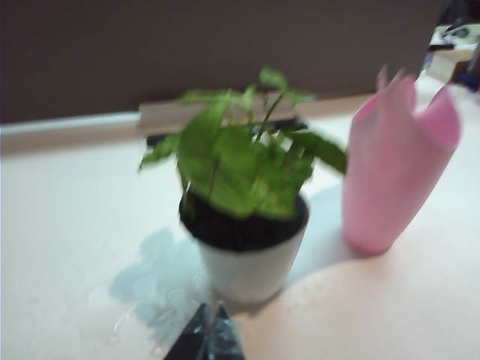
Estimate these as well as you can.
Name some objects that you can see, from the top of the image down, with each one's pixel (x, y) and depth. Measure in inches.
1. pink vase: [397, 154]; 14.2 in
2. potted green plant: [242, 178]; 8.9 in

